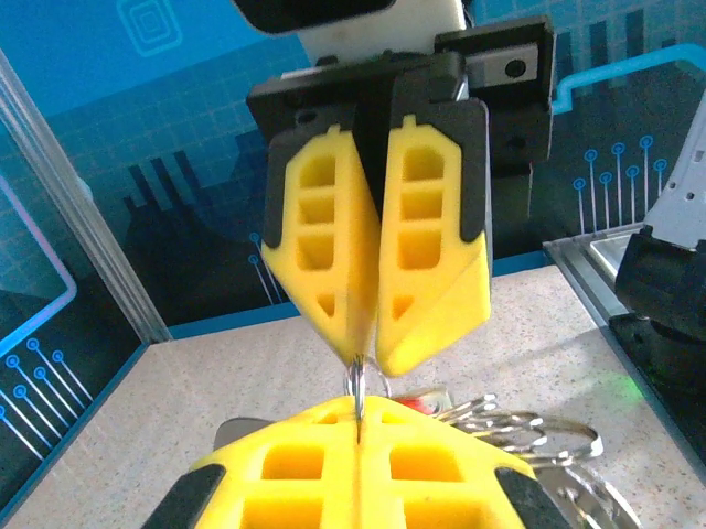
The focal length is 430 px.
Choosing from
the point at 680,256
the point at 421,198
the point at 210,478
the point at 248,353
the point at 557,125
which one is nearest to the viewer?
the point at 210,478

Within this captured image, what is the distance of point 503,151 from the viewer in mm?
145

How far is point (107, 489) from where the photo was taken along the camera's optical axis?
494 mm

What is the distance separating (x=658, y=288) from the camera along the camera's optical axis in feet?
1.101

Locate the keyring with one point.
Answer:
(359,380)

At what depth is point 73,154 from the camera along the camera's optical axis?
2.259 ft

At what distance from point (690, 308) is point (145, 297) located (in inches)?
31.52

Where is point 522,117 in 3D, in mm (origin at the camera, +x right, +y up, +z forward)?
(54, 47, 136)

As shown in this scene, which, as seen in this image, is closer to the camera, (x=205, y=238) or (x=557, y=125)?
(x=557, y=125)

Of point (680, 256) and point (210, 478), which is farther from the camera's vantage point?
point (680, 256)

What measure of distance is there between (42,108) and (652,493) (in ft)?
2.908

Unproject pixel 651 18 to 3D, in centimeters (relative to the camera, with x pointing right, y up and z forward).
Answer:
(37.0, 30.5, 52.8)

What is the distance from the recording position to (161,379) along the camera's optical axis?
668 mm

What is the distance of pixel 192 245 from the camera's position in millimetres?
749

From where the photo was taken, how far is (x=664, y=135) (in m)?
0.587

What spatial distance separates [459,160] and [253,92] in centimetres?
7.4

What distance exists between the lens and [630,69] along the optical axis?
0.554m

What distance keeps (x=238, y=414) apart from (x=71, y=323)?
35.0cm
